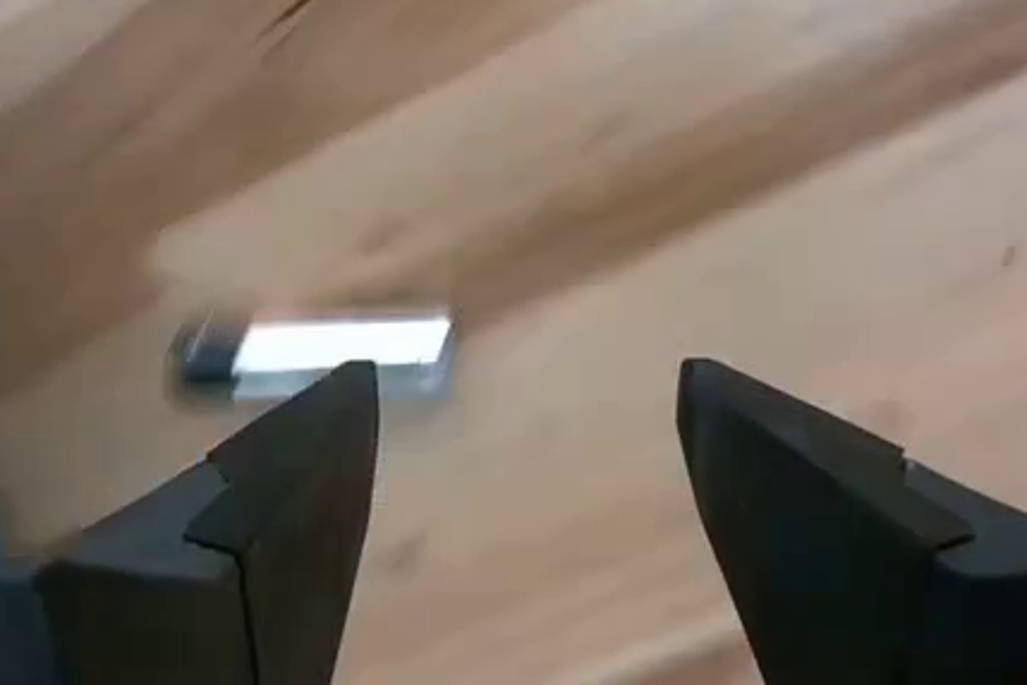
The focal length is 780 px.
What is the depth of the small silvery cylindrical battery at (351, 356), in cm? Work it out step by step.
Physical size ≈ 5.3 cm
Endpoints: (173, 361), (451, 354)
Size in pixels = √((451 − 173)² + (361 − 354)²) = 278 px
Depth = focal length × physical size / size in pixels = 780 × 5.3 / 278 = 14.9 cm
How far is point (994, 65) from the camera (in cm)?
12.8
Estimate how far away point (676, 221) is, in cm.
13.7
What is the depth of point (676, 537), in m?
0.16
